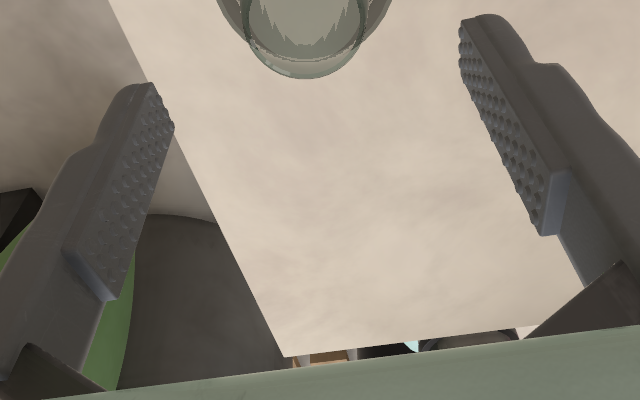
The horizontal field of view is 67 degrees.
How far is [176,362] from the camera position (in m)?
0.968

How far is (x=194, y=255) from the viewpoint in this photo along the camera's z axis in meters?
1.170

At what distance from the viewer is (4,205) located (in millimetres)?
1138

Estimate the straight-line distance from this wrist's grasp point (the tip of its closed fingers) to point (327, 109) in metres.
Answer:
0.220

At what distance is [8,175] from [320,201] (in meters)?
1.043

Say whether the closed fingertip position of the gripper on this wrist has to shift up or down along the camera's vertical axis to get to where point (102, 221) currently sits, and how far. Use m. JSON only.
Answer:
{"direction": "down", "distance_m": 0.037}

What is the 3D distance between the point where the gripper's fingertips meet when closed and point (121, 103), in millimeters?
48

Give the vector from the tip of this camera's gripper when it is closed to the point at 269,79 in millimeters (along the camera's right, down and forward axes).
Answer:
(-31, -49, 200)

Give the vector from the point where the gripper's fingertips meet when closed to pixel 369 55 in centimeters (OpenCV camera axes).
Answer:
(3.6, -6.2, 19.0)

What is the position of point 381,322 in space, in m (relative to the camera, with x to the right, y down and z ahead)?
(0.068, 0.135, 0.536)

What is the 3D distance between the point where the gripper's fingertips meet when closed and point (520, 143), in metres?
0.062

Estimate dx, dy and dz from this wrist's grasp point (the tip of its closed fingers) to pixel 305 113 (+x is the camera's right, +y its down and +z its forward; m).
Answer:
(-0.007, -0.029, 0.219)

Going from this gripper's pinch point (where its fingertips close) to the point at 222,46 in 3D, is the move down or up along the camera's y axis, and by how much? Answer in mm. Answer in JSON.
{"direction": "up", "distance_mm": 66}

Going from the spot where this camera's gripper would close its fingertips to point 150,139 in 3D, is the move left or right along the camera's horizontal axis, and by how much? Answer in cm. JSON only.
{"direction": "left", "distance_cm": 3.9}

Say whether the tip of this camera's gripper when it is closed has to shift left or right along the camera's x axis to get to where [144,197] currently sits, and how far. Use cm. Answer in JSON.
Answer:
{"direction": "left", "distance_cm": 3.8}

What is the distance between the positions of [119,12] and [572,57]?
0.964 ft

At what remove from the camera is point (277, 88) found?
335 mm

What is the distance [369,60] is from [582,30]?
13.7 cm

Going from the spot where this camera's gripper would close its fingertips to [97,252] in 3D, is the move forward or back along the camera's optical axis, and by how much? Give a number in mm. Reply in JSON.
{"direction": "back", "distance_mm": 39}

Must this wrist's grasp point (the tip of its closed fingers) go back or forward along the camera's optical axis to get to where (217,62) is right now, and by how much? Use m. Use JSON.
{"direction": "forward", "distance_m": 0.190}
